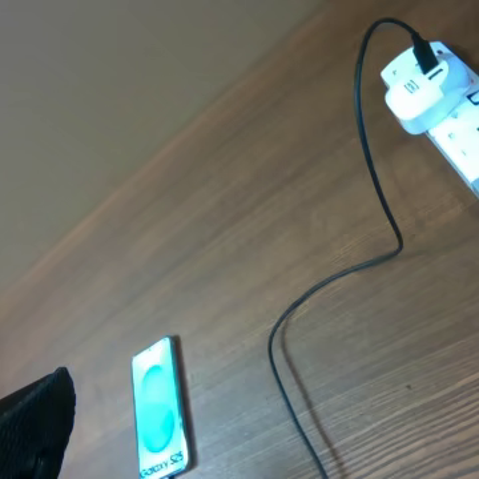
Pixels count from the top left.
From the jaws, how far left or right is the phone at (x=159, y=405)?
Left 137 millimeters.
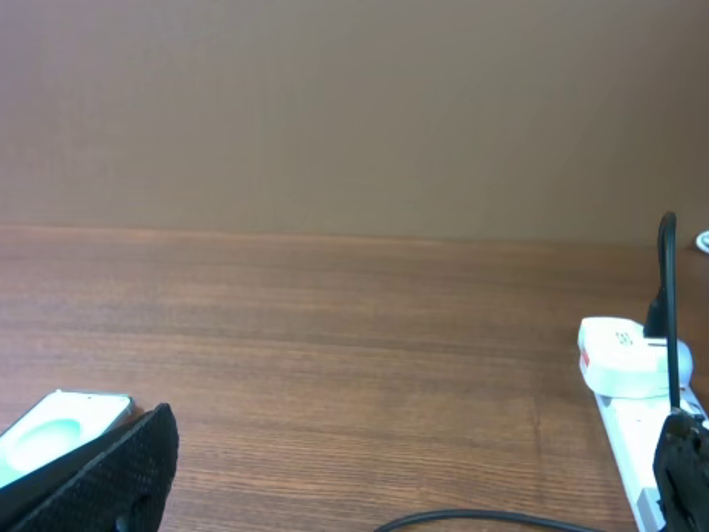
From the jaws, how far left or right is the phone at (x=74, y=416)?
Left 240 millimeters.
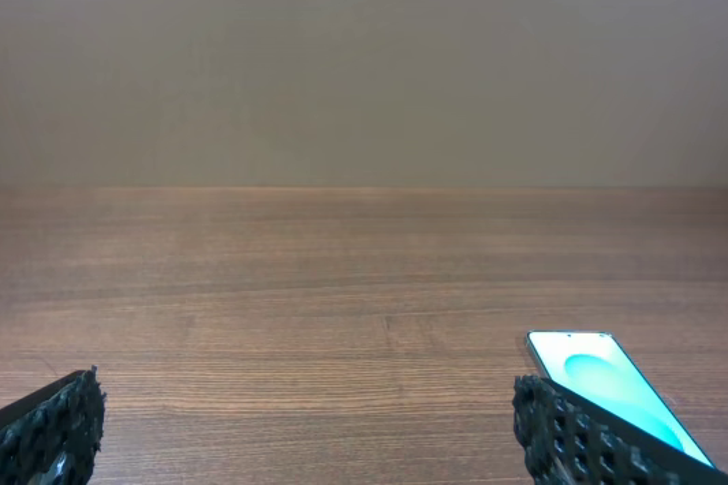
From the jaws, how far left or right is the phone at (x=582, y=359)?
Right 201 millimeters.
